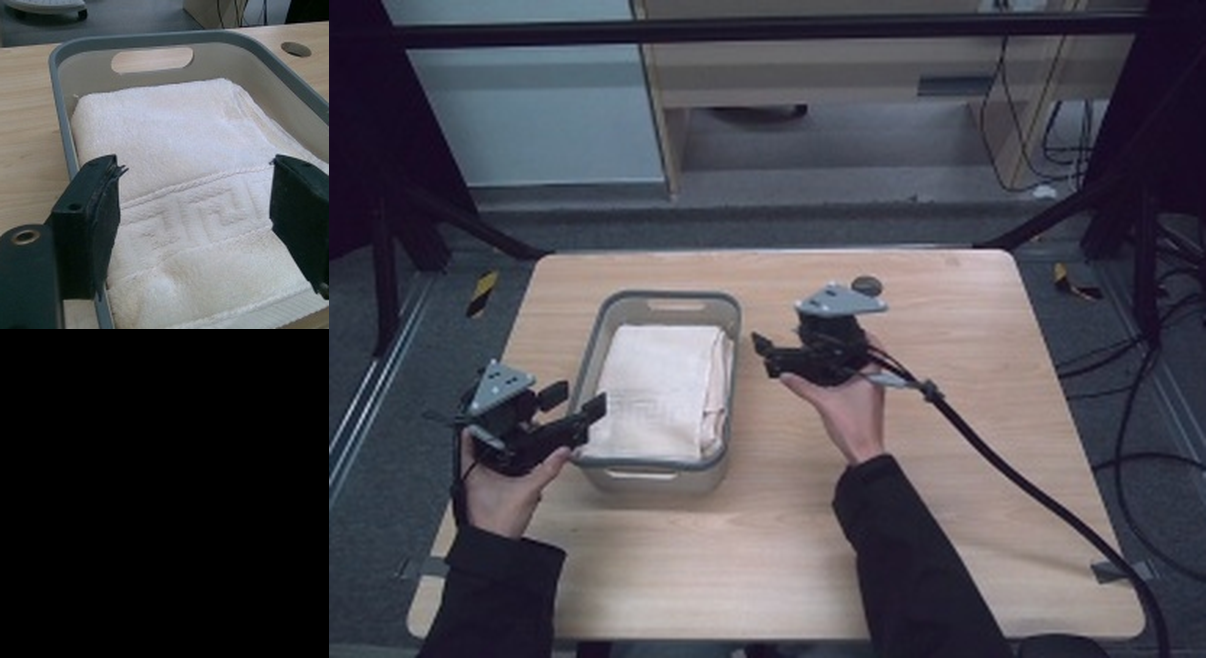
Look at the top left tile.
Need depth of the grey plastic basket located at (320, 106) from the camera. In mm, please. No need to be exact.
238 mm.
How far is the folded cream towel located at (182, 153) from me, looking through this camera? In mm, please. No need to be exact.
228 mm.
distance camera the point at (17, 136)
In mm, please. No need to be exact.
301 mm.
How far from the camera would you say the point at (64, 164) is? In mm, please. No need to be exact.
283 mm.
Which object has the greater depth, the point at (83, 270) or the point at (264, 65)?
The point at (264, 65).
